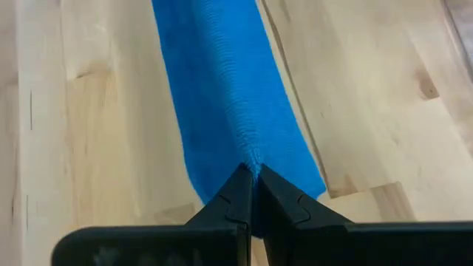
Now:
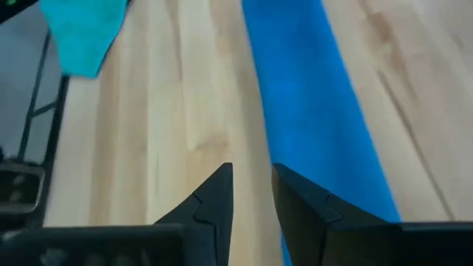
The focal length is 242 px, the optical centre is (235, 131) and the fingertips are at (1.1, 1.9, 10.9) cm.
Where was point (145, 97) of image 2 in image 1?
[14, 18]
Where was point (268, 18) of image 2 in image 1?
out of view
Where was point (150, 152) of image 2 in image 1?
[21, 86]
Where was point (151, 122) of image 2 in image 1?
[21, 51]
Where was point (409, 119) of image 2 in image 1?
[281, 40]
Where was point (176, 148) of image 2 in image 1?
[54, 78]
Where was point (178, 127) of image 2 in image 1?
[56, 56]
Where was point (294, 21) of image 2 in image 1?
out of view
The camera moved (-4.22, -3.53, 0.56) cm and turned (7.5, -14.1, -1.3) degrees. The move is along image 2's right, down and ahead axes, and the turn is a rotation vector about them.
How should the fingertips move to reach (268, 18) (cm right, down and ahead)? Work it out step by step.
Same point in image 1: out of view, so can't triangulate
Depth ≈ 24.1 cm
Right of the camera = (x - centre x) * depth / focal length = (268 - 235) * 24.1 / 242 = 3.3 cm
Down from the camera = (y - centre y) * depth / focal length = (18 - 131) * 24.1 / 242 = -11.3 cm
Offset = (right, down, depth) - fingertips = (3.3, -11.3, 24.1) - (1.1, 1.9, 10.9) = (2.2, -13.2, 13.2) cm
Between the fingers? no
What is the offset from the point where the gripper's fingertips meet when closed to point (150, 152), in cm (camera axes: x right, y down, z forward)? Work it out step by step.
Same point in image 1: (21, 86)
Lens distortion: small
Corrected for the turn = (21, 86) rotated by (-7.5, 14.1, 1.3) degrees = (112, 119)
Parallax in x = 112 - 150 = -38 px
Pixels from centre = 112 - 235 = -123 px
Depth = (focal length * move right - pixels from centre * move ahead) / parallax = (242 * (-4.22) - (-123) * 0.56) / (-38) = (-1021.24 - (-68.88)) / (-38) = -952.36 / (-38) = 25.1 cm
Right of the camera = (x - centre x) * depth / focal length = (150 - 235) * 25.1 / 242 = -8.8 cm
Down from the camera = (y - centre y) * depth / focal length = (152 - 131) * 25.1 / 242 = 2.2 cm
Offset = (right, down, depth) - fingertips = (-8.8, 2.2, 25.1) - (1.1, 1.9, 10.9) = (-9.9, 0.3, 14.2) cm
Between the fingers? no
